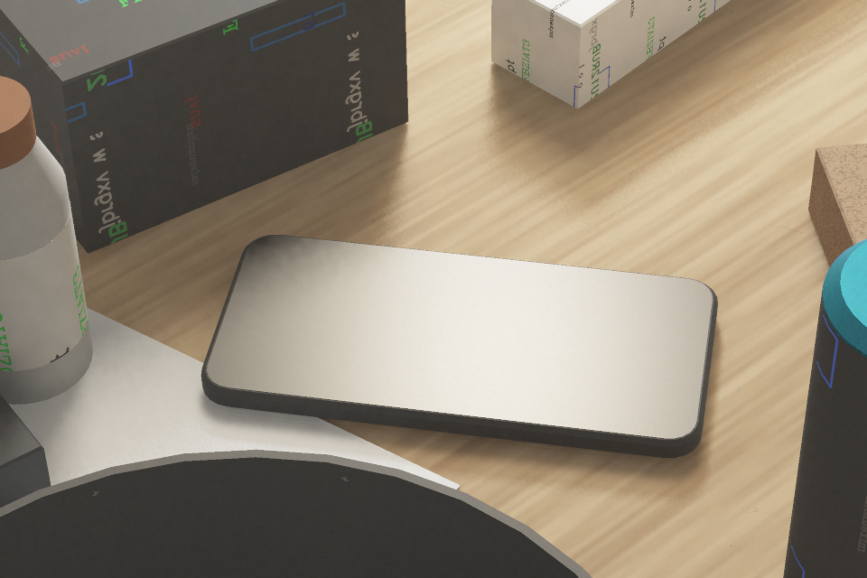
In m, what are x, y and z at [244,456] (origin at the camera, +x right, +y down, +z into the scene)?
(-0.054, 0.048, 0.663)

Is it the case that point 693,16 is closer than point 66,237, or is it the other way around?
point 66,237

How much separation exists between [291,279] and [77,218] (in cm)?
7.8

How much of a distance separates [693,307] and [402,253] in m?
0.10

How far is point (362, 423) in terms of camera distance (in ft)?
2.41

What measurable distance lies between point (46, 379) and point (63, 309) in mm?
26

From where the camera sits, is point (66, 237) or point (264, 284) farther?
point (264, 284)

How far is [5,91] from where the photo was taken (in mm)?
692

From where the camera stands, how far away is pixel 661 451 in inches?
28.24

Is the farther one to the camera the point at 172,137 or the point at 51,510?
the point at 172,137

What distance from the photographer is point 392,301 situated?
76.3cm

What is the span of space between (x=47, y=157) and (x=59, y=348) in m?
0.07

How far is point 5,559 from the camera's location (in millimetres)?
650

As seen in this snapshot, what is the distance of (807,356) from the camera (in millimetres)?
754

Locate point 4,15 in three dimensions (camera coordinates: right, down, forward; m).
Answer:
(-0.142, -0.090, 0.772)

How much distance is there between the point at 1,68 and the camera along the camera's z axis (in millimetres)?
798

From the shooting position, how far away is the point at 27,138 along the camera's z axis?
0.69 m

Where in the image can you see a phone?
(466, 345)
